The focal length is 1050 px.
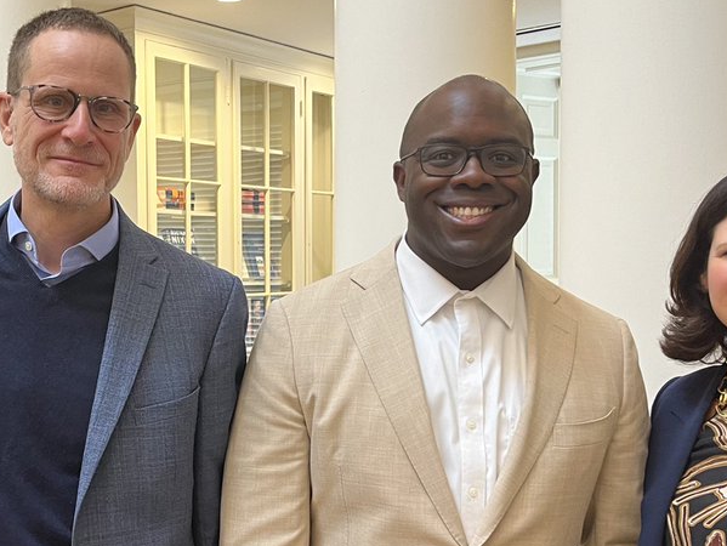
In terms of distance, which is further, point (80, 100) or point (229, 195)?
point (229, 195)

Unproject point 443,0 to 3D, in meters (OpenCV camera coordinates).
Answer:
(0.21, -0.75, 2.98)

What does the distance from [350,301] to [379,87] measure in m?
1.55

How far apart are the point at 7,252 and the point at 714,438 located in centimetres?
109

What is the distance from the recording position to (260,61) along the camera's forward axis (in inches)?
268

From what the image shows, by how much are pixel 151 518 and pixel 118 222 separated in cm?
47

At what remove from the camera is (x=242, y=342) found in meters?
1.64

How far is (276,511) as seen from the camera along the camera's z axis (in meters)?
1.51

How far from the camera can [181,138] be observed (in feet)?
20.3

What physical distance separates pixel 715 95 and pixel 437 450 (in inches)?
47.9

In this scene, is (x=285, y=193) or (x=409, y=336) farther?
(x=285, y=193)

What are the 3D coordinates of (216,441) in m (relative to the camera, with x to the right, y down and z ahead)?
(-0.22, 0.26, 1.58)

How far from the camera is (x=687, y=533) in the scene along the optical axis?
1.55 meters

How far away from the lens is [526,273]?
1656 millimetres

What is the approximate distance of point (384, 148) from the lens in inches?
120

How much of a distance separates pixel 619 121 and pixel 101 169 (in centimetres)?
128

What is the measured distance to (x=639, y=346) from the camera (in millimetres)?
2439

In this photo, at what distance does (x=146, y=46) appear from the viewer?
5.80 m

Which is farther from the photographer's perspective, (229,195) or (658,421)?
(229,195)

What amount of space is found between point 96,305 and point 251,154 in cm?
530

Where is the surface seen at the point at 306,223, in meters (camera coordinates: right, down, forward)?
(-0.39, -0.33, 7.12)
